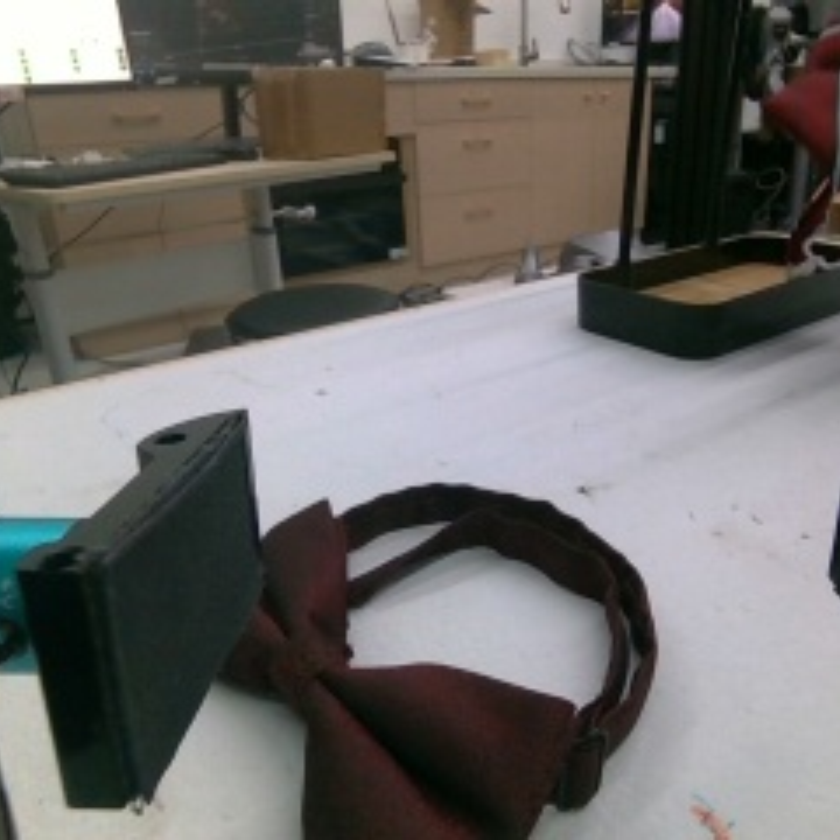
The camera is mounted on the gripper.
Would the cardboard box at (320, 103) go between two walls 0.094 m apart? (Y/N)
N.
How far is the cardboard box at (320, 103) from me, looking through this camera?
1.58 m.
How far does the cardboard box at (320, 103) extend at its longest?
Approximately 0.26 m.
